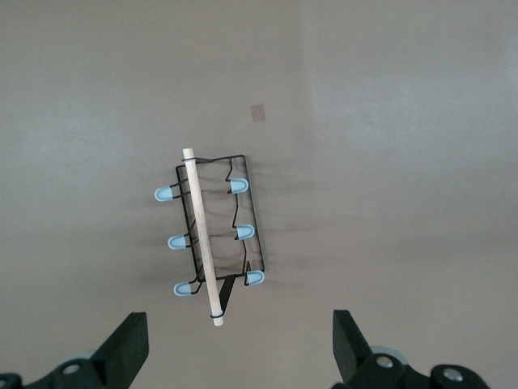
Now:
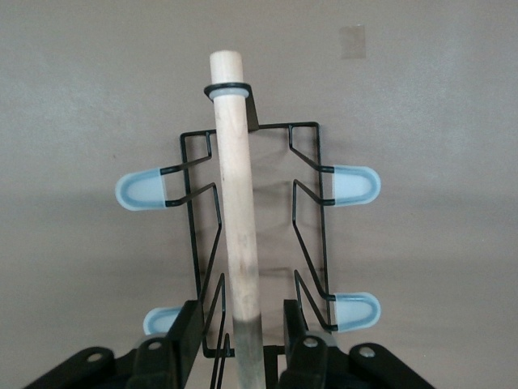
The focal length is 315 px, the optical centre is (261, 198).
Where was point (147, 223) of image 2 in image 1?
[162, 213]
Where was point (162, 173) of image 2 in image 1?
[170, 187]
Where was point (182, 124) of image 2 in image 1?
[175, 161]
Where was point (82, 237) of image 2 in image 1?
[128, 224]
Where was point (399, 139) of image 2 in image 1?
[287, 159]
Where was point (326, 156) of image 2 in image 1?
[250, 171]
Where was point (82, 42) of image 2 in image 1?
[122, 124]
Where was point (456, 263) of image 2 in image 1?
[326, 221]
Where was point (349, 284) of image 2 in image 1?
[271, 237]
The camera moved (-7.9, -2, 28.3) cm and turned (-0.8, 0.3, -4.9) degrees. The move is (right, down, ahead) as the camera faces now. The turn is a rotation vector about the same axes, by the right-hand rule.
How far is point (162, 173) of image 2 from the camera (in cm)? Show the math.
Same point in image 1: (170, 187)
Lens distortion: small
With the camera's turn undone = (170, 187) rotated by (0.8, -0.3, 4.9) degrees = (170, 175)
Parallax in x = 170 - 162 = 8 px, too small to triangulate
Estimated depth ≈ 16.0 cm
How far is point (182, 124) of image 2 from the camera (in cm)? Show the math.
Same point in image 1: (175, 161)
Lens distortion: small
With the camera's turn undone = (175, 161) rotated by (0.8, -0.3, 4.9) degrees = (177, 149)
Parallax in y = 149 - 124 = 25 px
Pixels from centre = 149 - 198 = -49 px
Depth = (focal length · move down - pixels from centre · move ahead) / parallax = (315 · (-2) - (-49) · 28.3) / 25 = (-630 - (-1386.7)) / 25 = 756.7 / 25 = 30.3 cm
